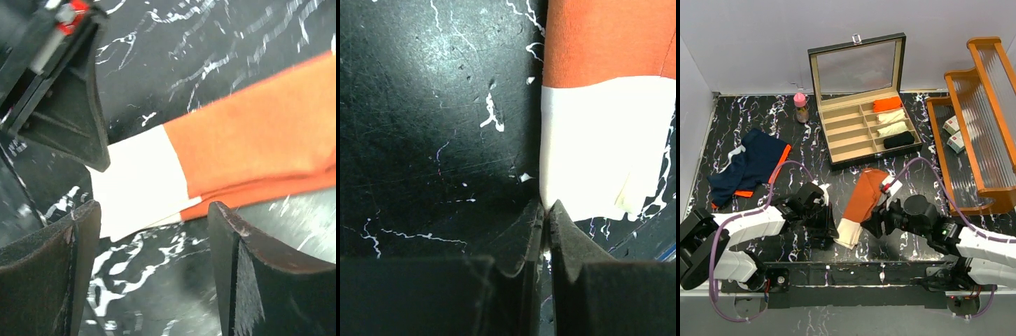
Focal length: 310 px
how far is the waistband @ (607, 141) away from the gripper tips
A. 0.041 m
B. 0.024 m
=> A
